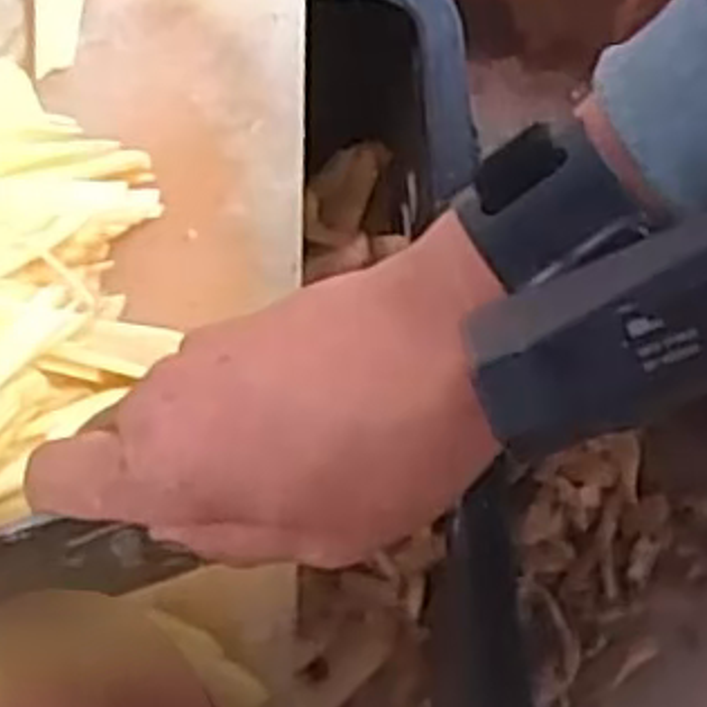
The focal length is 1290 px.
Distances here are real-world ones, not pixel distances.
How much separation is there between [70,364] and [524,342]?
205 mm

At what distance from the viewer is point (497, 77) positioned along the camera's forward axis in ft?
2.502

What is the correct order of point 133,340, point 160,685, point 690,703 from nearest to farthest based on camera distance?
1. point 160,685
2. point 133,340
3. point 690,703

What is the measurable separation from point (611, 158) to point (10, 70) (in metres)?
0.261

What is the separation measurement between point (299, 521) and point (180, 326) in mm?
146

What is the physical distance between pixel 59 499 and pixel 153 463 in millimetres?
33

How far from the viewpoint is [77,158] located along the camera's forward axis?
44.7cm

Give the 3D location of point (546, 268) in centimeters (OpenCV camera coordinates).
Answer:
(4.3, -1.9, 29.3)

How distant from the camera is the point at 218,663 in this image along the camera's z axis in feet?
1.332

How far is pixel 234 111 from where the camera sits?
466 mm

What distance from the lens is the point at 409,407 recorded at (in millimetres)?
307

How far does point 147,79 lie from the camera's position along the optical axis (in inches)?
18.56

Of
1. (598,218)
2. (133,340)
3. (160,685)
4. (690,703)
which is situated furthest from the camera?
(690,703)

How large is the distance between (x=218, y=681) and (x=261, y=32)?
23.4cm

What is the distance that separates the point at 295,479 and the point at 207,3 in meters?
0.241

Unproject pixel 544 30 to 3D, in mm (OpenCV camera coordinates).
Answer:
(115, -195, 782)

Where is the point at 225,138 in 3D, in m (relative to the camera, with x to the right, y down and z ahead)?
(-0.046, -0.078, 0.464)

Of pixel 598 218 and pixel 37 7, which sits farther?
pixel 37 7

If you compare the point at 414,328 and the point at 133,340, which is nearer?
the point at 414,328

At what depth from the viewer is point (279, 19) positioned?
47.9cm

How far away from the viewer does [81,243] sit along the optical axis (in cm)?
43.4

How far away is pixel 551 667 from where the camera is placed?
2.192ft

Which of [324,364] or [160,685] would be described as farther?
[160,685]
